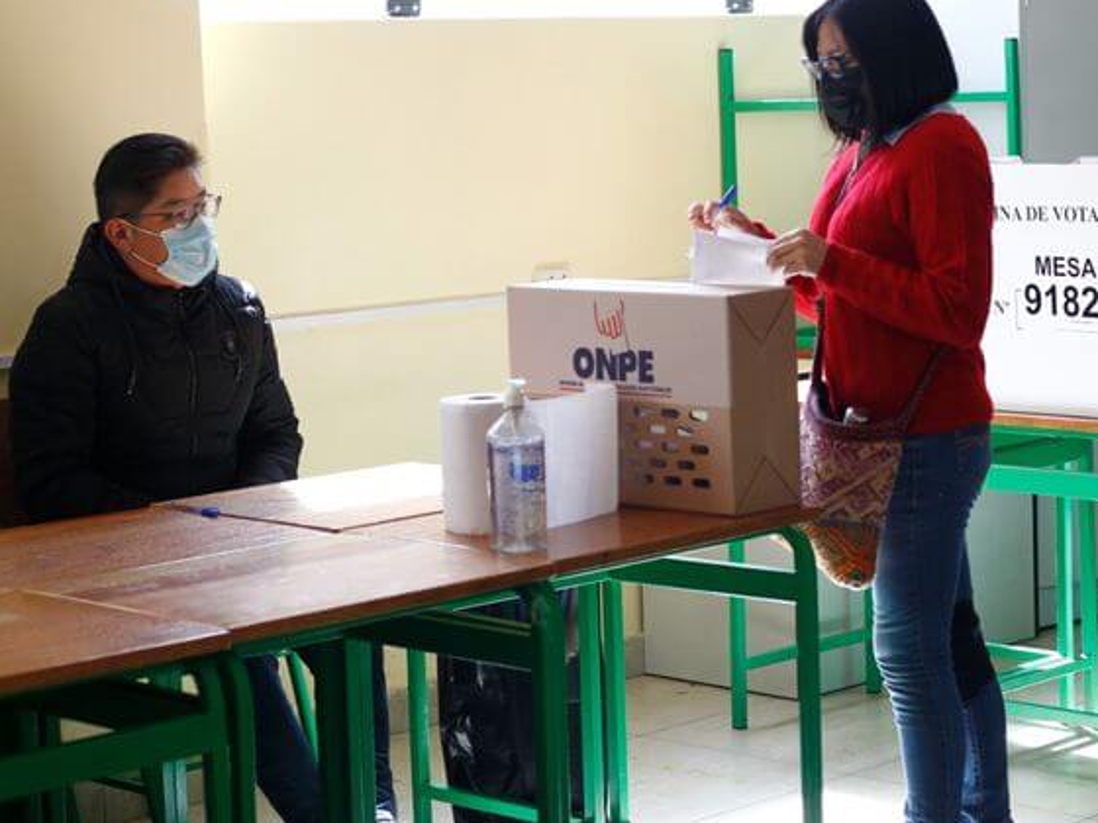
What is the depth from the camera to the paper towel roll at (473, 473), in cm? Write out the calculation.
Opposite edges: (471, 393), (471, 537)
Actual size across the view ~ 19.6 cm
Size in pixels = 537 - 393 = 144 px
Focal length ~ 2160 px
Distance from the camera = focal length * actual size / size in pixels = 2160 * 19.6 / 144 = 294.0 cm
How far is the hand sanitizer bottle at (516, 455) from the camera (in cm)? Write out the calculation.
Opposite edges: (511, 378), (522, 554)
Actual size across the view ~ 22.9 cm
Size in pixels = sqrt((522 - 511)**2 + (554 - 378)**2) = 176 px
Distance from the camera = focal length * actual size / size in pixels = 2160 * 22.9 / 176 = 281.0 cm
